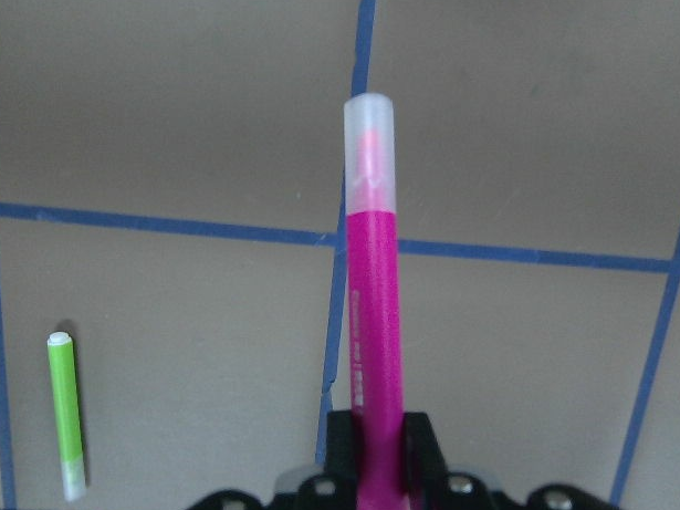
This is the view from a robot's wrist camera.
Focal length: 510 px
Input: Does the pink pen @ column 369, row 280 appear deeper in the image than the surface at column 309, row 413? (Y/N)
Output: N.
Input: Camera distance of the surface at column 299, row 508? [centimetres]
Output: 10.6
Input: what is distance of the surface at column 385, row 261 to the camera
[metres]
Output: 0.150
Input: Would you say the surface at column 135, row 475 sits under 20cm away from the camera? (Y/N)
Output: N.
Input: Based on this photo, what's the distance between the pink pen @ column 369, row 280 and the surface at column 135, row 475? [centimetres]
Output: 33.5
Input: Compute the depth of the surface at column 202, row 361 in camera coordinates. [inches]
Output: 14.6
